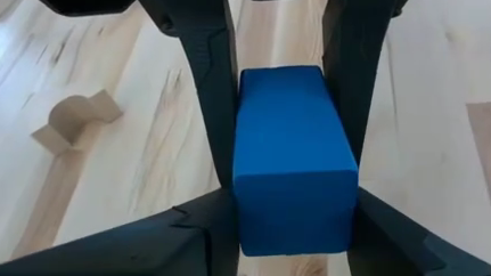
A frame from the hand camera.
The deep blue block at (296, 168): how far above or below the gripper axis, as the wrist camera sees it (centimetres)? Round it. 2 cm up
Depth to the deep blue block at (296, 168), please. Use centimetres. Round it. roughly 9 cm
